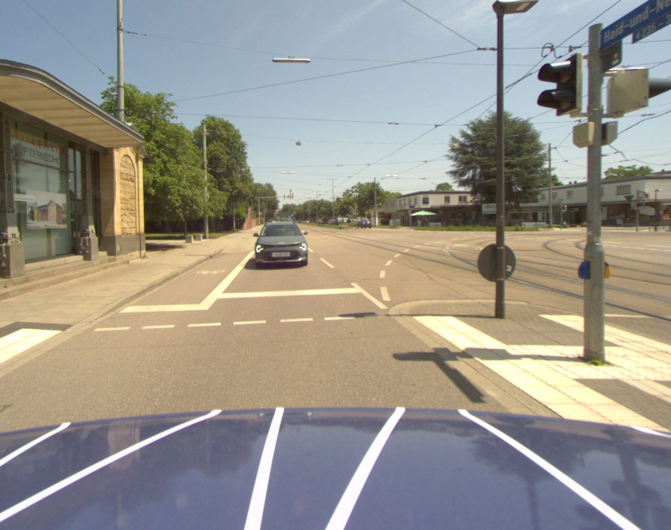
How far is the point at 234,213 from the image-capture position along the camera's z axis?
156 feet

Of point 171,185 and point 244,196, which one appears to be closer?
point 171,185

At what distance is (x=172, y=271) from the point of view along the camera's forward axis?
11612 millimetres

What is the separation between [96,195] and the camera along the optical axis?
1115cm

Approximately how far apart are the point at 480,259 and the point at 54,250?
438 inches

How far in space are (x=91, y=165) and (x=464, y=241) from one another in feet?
66.8

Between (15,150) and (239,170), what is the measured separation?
128 feet

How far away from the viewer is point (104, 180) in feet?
36.4

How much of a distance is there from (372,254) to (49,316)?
11991 mm

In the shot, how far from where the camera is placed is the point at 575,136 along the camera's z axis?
12.9 ft

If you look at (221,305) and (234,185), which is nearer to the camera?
(221,305)

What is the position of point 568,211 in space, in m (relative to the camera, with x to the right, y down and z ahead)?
(40.44, -10.03, 70.55)

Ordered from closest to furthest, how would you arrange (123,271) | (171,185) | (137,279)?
(137,279), (123,271), (171,185)

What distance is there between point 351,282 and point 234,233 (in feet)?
109

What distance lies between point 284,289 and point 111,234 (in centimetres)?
720

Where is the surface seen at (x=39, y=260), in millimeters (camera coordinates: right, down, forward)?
(-8070, -73, 8580)

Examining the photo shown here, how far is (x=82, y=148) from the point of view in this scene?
946 cm

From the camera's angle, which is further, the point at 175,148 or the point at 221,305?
the point at 175,148

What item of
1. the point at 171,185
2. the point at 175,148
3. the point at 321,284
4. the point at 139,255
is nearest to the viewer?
the point at 321,284

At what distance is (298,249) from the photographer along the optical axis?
40.7 feet

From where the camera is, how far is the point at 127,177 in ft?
41.3

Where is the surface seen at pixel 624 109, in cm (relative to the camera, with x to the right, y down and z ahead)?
(273, -152, 381)

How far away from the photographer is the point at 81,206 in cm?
1105
